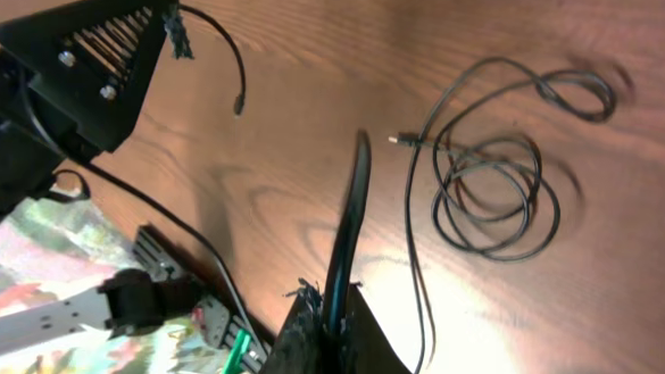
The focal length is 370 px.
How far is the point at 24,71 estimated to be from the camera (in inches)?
6.15

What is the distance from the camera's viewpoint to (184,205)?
0.671m

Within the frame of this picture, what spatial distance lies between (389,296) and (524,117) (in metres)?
0.250

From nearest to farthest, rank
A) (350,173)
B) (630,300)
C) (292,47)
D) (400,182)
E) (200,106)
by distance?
1. (630,300)
2. (400,182)
3. (350,173)
4. (292,47)
5. (200,106)

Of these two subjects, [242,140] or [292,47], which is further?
[242,140]

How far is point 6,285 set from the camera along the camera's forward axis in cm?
88.8

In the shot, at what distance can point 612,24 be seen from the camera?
13.75 inches

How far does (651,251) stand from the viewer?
0.326 metres

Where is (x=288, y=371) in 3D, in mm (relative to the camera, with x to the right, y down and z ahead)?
(-7, 30, 60)

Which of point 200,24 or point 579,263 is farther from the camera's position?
point 200,24

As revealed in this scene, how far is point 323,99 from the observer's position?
0.519 m

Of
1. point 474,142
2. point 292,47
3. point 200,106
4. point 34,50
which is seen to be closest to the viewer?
point 34,50

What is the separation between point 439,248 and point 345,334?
37.3 cm

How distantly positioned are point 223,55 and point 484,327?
57.2cm

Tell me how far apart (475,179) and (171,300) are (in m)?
0.467

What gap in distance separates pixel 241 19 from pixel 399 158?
38.1cm

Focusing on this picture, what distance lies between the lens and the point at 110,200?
818 millimetres

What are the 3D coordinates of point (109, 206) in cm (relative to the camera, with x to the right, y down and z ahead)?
(-51.0, 4.4, 82.0)

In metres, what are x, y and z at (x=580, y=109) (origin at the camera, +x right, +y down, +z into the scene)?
(0.237, -0.074, 0.358)

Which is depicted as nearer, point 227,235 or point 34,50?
point 34,50

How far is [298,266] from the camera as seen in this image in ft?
1.726

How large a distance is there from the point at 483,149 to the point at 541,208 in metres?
0.082

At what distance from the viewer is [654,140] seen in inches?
12.96
